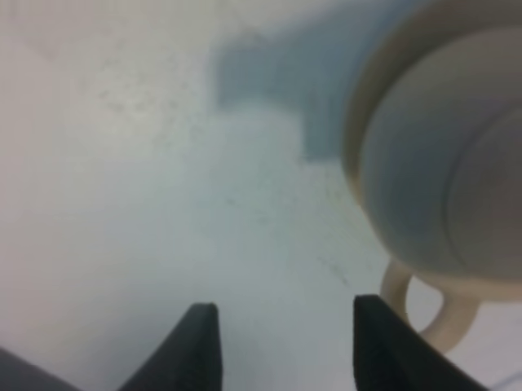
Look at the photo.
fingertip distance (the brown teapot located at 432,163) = 0.067 m
